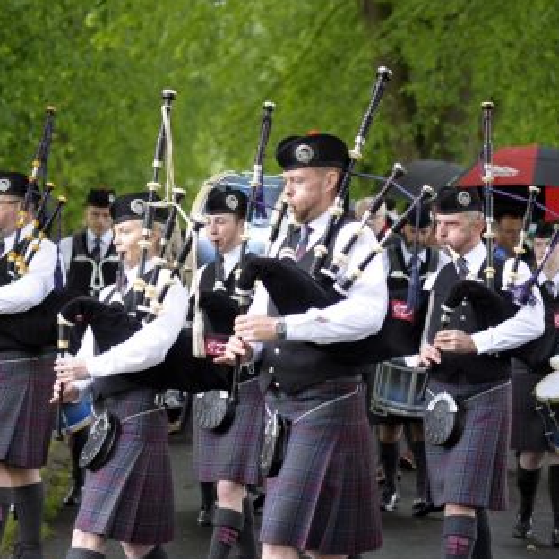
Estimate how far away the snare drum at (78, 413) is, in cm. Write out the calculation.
Opposite edges: (77, 399), (77, 432)
Actual span ≈ 18.1 cm
Apparent span = 432 − 399 = 33 px
Focal length ≈ 2320 px
Distance from the camera = focal length × actual span / apparent span = 2320 × 18.1 / 33 = 1272.5 cm
